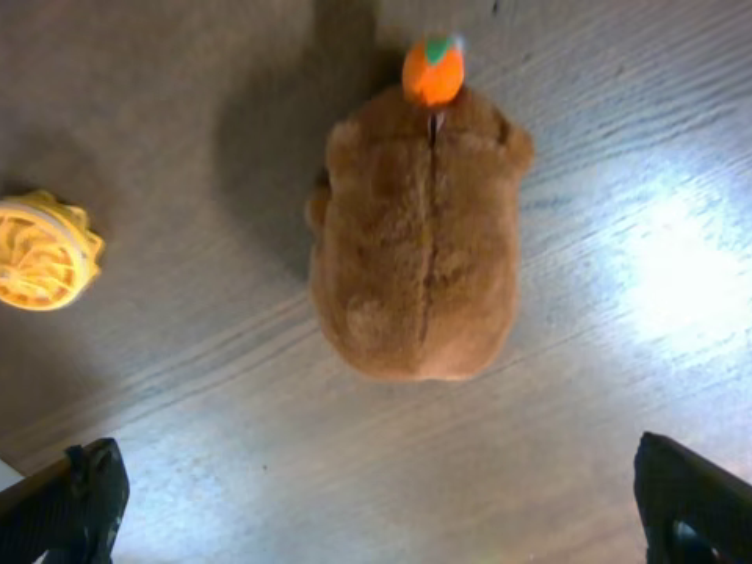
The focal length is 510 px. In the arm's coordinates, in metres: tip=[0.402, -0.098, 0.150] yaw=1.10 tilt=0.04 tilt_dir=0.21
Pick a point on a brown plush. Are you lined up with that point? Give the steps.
Brown plush: at (411, 213)
Going straight down, the gripper lands at: (362, 280)
Error right in the picture ≈ 0.016 m
Error up in the picture ≈ 0.022 m
Picture right, in the arm's axes = (cos(yaw), sin(yaw)) = (cos(1.10), sin(1.10)) = (0.454, 0.891)
Picture up, in the arm's axes = (-sin(yaw), cos(yaw)) = (-0.891, 0.454)
Move = error right × picture right + error up × picture up = 0.016 × (0.454, 0.891) + 0.022 × (-0.891, 0.454) = (-0.012, 0.024) m
Target = tip + move = (0.402, -0.098) + (-0.012, 0.024) = (0.390, -0.074) m
Distance to move = √((-0.012)² + 0.024²) = 0.027 m
Lined up (within 0.02 m)? 0.027 ≥ 0.02, so no
